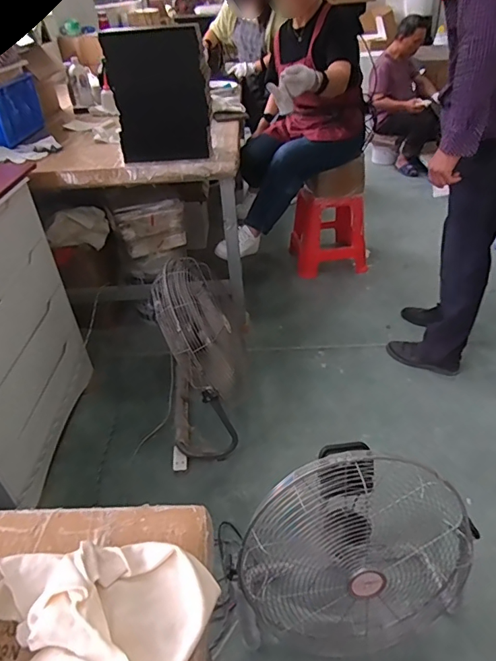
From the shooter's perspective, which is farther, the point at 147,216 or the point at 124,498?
the point at 147,216

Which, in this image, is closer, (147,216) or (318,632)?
(318,632)

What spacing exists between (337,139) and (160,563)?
1773mm

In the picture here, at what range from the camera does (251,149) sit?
2.01m

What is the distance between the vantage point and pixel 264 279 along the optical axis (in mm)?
2240

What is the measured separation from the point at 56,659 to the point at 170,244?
1519 millimetres

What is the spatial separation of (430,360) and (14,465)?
1.44 metres

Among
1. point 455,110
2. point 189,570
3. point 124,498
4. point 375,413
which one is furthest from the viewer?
point 375,413

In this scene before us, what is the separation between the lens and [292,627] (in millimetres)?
1040

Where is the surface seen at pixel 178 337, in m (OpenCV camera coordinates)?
(-0.204, 0.020, 1.332)

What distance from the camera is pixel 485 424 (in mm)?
1522

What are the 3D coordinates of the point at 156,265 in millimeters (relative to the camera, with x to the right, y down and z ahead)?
(-359, -257, 1790)

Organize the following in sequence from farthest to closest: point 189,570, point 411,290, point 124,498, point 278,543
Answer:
point 411,290, point 124,498, point 278,543, point 189,570

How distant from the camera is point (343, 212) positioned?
2.37 m

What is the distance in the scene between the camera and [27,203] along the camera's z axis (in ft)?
4.36

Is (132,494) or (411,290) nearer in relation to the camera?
(132,494)

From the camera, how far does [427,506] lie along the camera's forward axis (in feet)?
3.40

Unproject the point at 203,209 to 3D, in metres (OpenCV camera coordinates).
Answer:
(-0.235, -0.646, 2.419)

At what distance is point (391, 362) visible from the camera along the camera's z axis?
1.78 metres

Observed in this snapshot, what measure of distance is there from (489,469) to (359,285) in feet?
3.65

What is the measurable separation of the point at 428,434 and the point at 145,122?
133.9 cm

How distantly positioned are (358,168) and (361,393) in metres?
1.01

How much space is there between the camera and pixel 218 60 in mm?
2549
